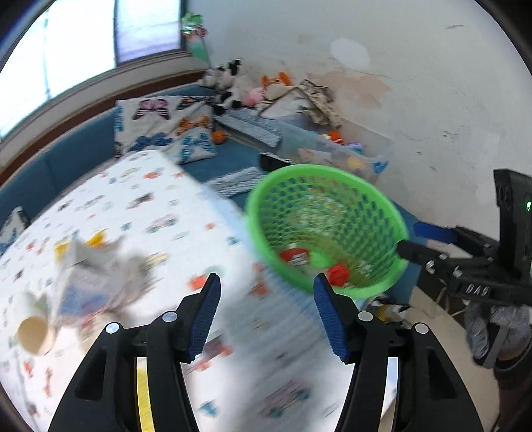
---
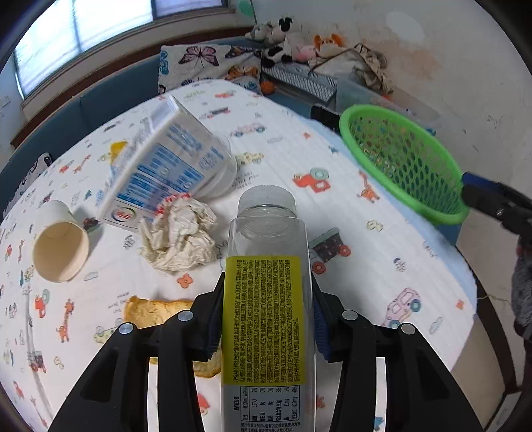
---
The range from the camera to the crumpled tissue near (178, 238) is 12.7 cm.
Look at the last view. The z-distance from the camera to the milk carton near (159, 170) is 12.6 cm.
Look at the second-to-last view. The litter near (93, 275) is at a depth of 13.3 cm.
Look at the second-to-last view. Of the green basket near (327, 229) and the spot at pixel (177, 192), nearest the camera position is the spot at pixel (177, 192).
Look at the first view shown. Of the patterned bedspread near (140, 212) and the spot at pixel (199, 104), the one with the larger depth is the spot at pixel (199, 104).
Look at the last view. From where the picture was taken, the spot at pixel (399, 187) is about 20.2 cm away.
